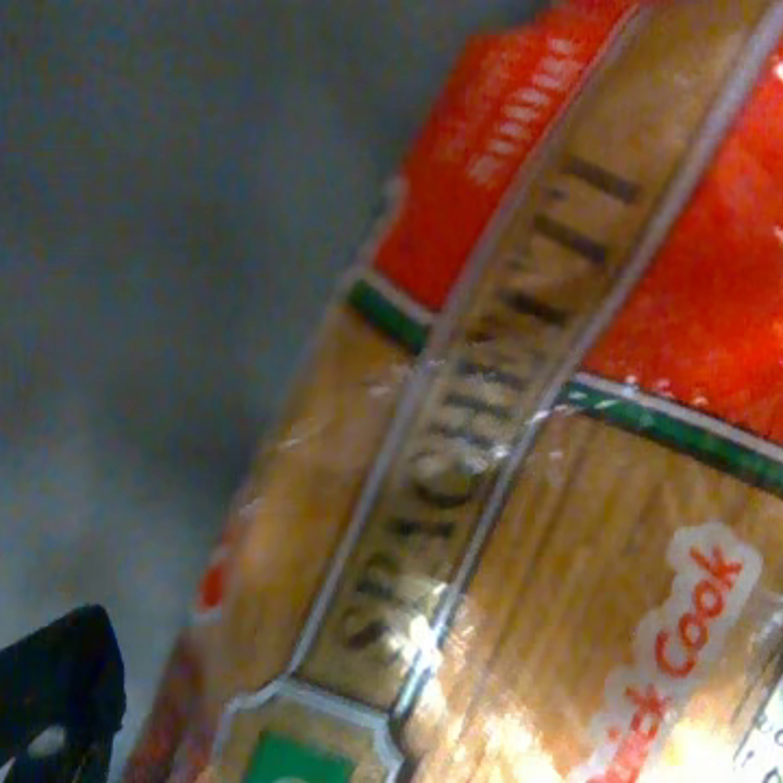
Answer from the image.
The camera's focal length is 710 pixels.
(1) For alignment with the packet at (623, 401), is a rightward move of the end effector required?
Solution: Yes
